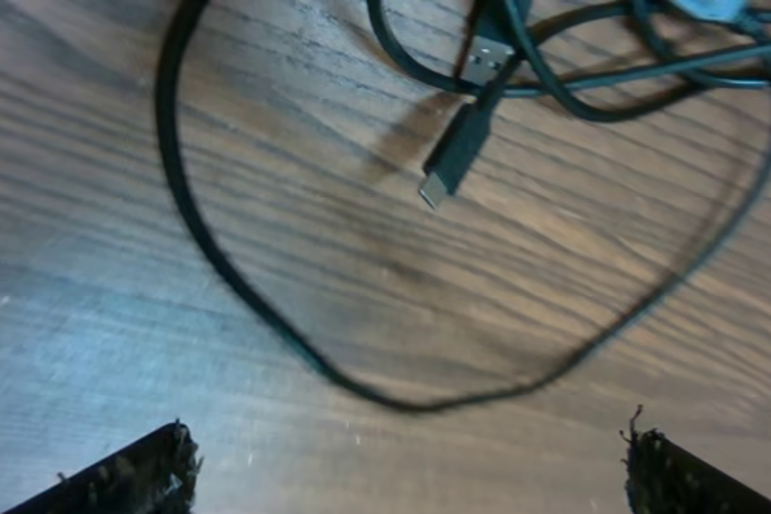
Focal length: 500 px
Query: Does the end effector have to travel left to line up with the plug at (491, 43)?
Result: No
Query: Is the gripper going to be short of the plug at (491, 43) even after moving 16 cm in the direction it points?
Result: No
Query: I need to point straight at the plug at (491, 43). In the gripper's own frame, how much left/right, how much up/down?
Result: Right by 2.3 cm; up by 6.9 cm
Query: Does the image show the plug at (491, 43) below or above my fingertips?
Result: Above
